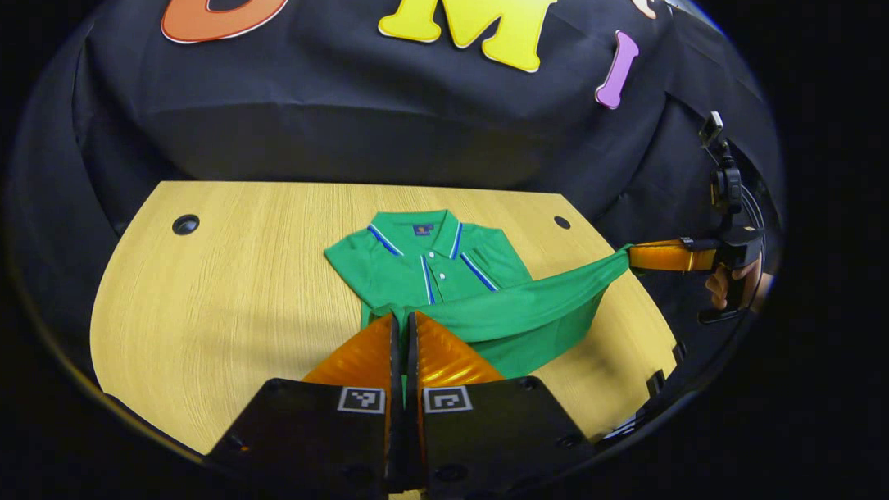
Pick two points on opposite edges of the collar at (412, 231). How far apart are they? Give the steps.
Real size ≈ 16.0 cm
Edge pixels: (368, 229), (460, 235)
Size in the image = √((460 − 368)² + (235 − 229)²) = 92 px
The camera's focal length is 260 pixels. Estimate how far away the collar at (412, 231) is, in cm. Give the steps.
Depth = focal length × real size ÷ size in the image = 260 × 16.0 ÷ 92 = 45.2 cm
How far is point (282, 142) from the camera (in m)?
0.422
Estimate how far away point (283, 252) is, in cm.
34.4
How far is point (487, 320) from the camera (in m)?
0.175
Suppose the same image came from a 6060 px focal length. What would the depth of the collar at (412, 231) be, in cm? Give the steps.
Depth = focal length × real size ÷ size in the image = 6060 × 16.0 ÷ 92 = 1053.9 cm
